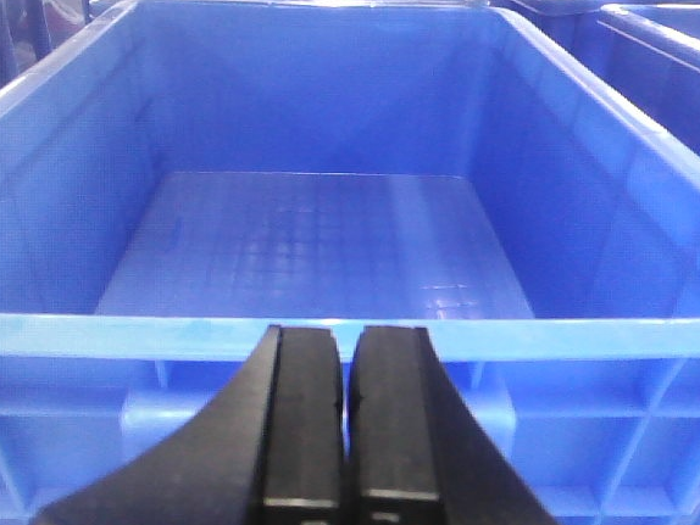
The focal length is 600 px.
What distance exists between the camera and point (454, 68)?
51.5cm

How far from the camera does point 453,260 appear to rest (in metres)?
0.459

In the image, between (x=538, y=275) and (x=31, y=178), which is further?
(x=538, y=275)

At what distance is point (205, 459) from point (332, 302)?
1.115 feet

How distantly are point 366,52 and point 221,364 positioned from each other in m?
0.401

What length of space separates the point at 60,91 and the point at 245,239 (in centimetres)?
18.3

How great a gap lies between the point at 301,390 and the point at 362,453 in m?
0.018

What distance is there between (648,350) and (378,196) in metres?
0.386

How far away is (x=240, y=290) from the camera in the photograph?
41.8 centimetres

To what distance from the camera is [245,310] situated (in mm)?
401

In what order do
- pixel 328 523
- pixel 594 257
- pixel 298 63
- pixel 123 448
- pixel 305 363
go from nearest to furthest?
1. pixel 328 523
2. pixel 305 363
3. pixel 123 448
4. pixel 594 257
5. pixel 298 63

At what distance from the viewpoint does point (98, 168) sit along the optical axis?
1.270ft

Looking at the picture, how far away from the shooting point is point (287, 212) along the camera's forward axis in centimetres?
50.7

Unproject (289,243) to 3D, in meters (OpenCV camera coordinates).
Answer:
(-0.047, -0.015, 0.470)

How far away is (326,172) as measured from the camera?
56.4 centimetres

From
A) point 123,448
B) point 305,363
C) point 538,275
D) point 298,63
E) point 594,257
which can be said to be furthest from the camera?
point 298,63

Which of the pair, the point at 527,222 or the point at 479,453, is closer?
the point at 479,453

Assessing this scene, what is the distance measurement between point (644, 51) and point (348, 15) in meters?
0.237

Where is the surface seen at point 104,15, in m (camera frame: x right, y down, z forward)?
(-0.177, -0.179, 0.423)

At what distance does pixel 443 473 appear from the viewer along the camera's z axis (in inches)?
3.03

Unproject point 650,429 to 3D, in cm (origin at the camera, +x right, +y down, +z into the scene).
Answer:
(9.1, 5.0, 19.0)

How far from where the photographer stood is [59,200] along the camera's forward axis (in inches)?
12.96

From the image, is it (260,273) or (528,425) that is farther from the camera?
(260,273)
